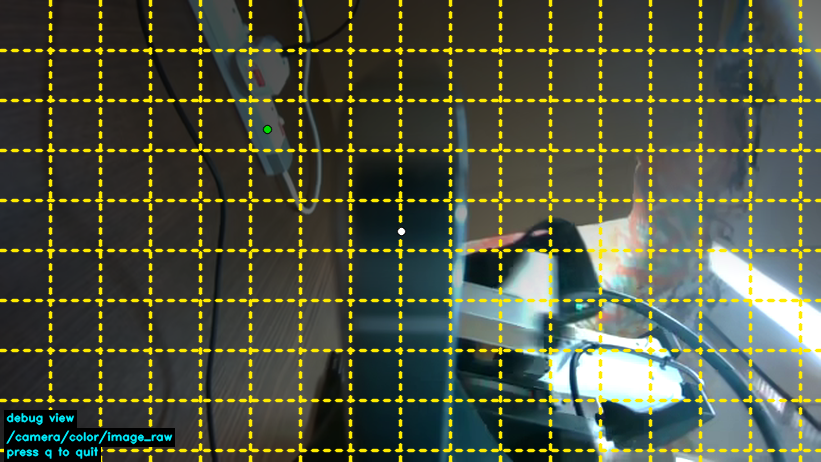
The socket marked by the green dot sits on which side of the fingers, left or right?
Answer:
left
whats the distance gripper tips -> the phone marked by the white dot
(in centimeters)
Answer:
5.8
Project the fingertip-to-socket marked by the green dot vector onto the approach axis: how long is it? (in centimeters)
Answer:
38.9
